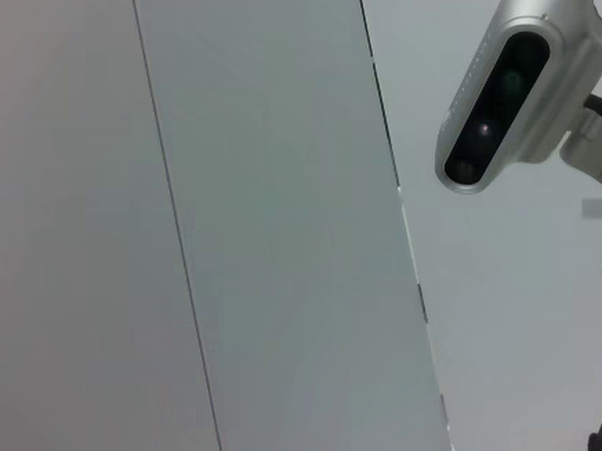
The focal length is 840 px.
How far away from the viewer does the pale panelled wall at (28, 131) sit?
0.509m
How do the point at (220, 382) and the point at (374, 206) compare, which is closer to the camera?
the point at (220, 382)
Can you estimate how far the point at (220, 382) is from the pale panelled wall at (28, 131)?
0.247m
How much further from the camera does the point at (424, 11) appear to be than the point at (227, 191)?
0.229m
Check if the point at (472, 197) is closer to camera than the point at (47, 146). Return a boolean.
false
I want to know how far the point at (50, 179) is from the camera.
0.519m
